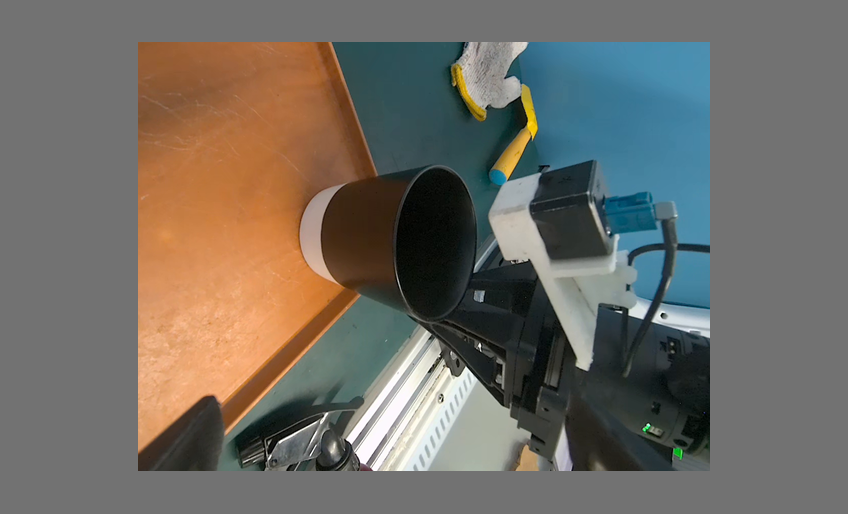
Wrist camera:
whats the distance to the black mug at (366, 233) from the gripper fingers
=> Roughly 11.0 cm
